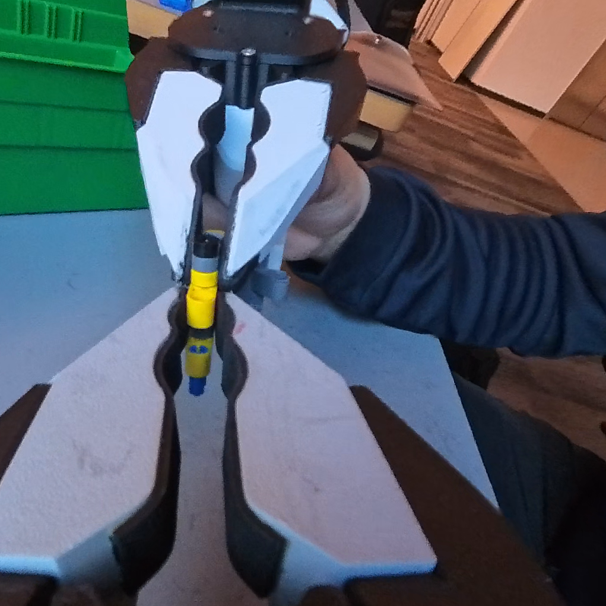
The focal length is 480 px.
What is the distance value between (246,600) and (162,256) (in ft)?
0.731

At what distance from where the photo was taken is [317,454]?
0.265ft

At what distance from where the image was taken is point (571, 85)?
586.9 centimetres

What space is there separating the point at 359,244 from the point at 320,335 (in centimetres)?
6.5

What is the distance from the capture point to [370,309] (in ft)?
1.182

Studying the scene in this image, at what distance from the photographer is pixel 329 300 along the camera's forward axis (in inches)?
14.76

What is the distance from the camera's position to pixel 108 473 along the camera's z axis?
7.0cm

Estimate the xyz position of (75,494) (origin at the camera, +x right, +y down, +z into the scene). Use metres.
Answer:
(-0.035, 0.029, 0.065)

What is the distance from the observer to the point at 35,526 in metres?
0.060

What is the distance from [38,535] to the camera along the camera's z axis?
0.059 meters

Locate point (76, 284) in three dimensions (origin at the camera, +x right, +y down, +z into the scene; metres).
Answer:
(-0.137, -0.012, 0.268)

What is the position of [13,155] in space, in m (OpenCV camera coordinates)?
(-0.171, -0.088, 0.261)

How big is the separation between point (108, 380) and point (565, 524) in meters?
0.442

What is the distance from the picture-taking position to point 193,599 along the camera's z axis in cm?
17.1

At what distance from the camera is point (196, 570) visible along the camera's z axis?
0.592 feet
